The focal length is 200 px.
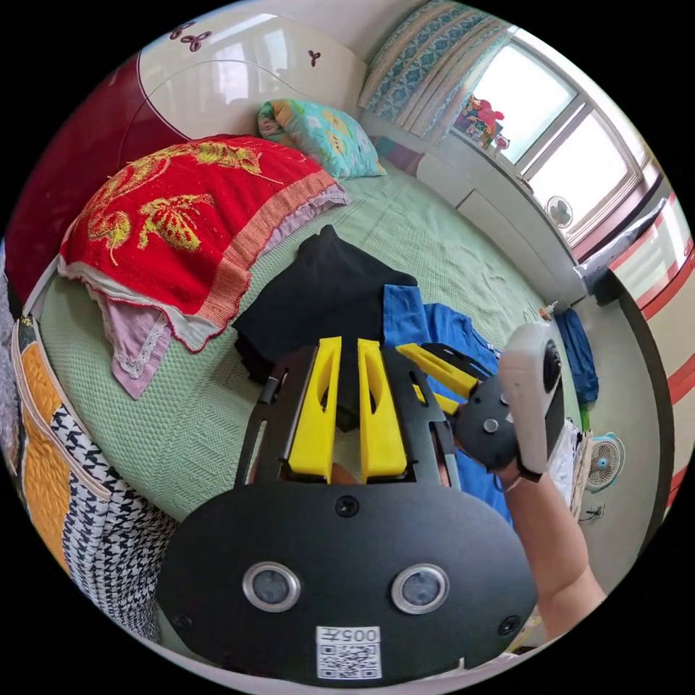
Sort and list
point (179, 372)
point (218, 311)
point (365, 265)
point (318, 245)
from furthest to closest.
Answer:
point (365, 265) > point (318, 245) > point (218, 311) > point (179, 372)

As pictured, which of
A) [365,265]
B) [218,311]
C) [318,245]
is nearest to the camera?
[218,311]

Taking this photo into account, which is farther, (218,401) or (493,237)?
(493,237)

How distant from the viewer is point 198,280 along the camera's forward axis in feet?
0.845

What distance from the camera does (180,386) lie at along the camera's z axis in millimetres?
225

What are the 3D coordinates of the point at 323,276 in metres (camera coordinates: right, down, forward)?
(-0.048, -0.140, 0.356)

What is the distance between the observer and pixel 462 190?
3.588 ft

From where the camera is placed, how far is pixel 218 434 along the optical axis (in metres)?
0.229

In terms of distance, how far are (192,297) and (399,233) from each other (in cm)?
64.0

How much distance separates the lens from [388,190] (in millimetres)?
791

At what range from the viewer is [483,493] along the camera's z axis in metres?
0.345

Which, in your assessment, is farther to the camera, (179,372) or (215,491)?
(179,372)

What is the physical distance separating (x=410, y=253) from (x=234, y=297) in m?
0.524

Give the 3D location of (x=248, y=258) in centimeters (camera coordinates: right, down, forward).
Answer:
(-18.9, -17.5, 32.7)

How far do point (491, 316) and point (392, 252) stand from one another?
433mm

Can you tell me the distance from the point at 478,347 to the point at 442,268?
30.2 centimetres

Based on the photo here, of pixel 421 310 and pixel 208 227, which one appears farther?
pixel 421 310

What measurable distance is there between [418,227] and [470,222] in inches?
37.80

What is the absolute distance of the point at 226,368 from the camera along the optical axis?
10.49 inches

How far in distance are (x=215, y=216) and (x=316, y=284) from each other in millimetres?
225

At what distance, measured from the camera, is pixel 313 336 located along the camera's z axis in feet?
1.002

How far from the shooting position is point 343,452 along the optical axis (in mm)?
291

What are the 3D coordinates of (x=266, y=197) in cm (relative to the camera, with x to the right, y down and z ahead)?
(-17.6, -32.4, 32.9)
